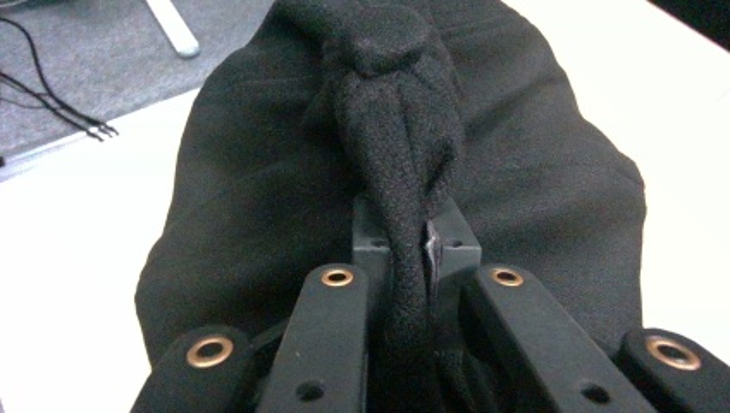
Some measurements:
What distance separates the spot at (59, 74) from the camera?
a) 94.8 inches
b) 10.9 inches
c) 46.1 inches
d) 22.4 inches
c
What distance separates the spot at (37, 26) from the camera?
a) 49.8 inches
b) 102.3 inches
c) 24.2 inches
a
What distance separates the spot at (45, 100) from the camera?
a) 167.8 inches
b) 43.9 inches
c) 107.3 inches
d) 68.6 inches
b
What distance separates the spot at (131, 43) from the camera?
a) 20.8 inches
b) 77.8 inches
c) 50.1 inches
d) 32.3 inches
c
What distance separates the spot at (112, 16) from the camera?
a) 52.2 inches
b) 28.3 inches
a
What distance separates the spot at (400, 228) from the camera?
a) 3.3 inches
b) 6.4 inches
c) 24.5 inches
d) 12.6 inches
a
